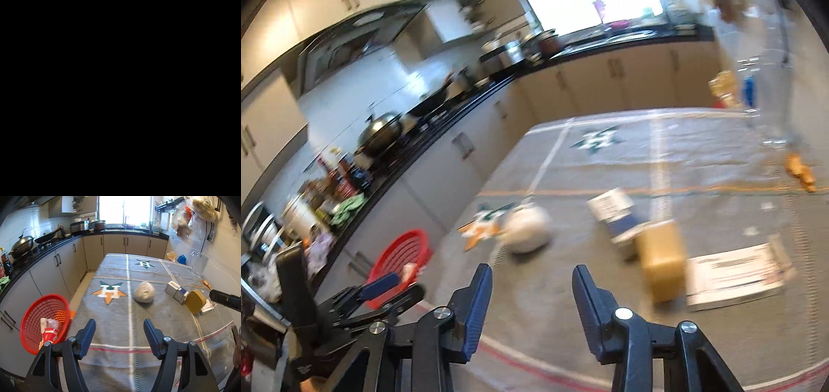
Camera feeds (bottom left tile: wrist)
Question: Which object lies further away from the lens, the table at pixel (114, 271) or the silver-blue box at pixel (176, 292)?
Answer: table

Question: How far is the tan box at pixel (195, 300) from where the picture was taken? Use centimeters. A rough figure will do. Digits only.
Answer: 21

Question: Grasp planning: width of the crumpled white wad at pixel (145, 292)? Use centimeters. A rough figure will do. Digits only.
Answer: 6

